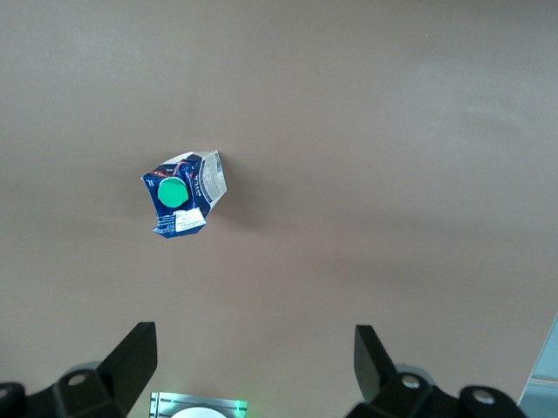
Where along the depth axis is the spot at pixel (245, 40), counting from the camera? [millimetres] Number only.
514

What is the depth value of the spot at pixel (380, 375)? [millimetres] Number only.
113

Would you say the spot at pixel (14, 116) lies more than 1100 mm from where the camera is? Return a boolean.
False

